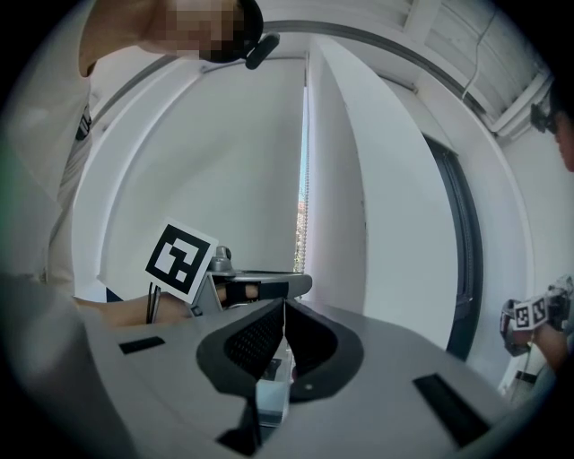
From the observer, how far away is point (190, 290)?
3.95 inches

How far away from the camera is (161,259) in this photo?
9.9cm

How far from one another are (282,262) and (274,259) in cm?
1.6

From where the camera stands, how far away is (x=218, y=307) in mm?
108

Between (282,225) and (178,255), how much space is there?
0.670 ft

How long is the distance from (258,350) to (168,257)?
4.40 inches

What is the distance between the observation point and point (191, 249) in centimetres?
11.1

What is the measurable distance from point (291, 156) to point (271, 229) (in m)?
0.196

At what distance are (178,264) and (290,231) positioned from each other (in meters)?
0.210

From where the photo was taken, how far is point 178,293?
0.317 feet

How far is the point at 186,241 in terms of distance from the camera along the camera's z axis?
111 millimetres

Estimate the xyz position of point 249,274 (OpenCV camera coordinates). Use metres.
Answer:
(-0.040, 0.046, 0.138)

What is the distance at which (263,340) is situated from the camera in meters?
0.078

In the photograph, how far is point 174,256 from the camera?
0.104 meters

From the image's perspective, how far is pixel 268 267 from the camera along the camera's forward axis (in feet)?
0.876

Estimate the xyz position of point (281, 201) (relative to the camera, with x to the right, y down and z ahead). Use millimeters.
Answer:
(-13, -67, 295)

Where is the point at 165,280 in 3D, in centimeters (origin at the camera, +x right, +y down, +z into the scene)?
(-11.2, 4.5, 9.6)
